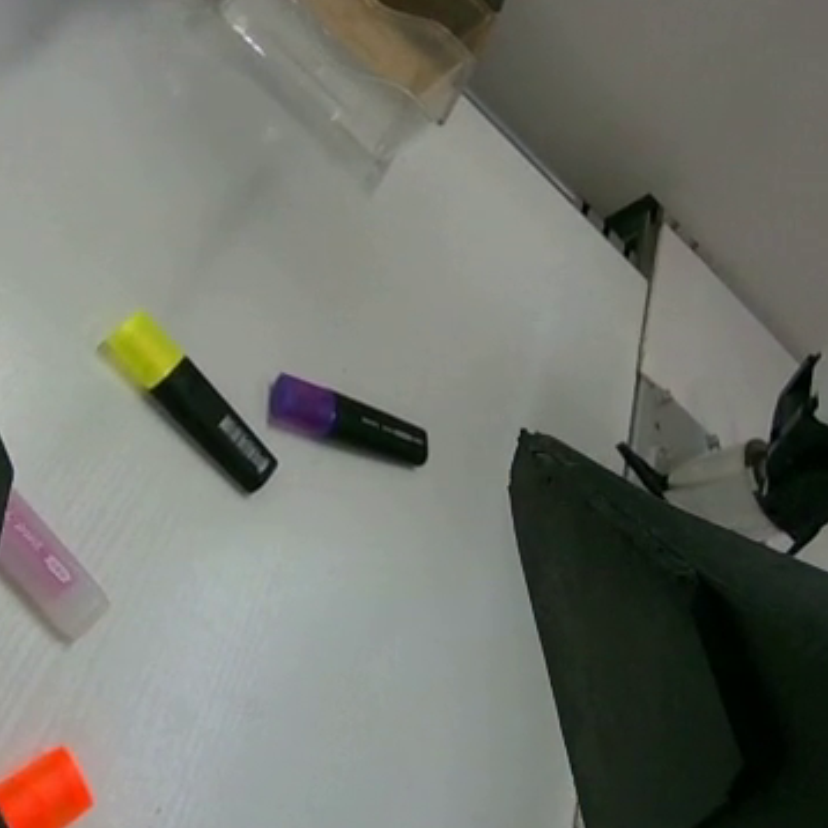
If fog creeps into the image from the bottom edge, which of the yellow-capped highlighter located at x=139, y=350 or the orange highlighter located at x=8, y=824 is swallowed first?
The orange highlighter
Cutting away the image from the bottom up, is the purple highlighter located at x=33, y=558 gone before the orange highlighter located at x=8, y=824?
No
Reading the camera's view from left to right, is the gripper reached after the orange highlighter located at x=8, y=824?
Yes
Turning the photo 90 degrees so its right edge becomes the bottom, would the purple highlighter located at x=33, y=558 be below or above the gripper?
Above
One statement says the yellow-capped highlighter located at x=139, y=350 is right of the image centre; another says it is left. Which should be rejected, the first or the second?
The first
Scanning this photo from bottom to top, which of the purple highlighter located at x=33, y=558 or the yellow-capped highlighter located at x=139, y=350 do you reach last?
The yellow-capped highlighter
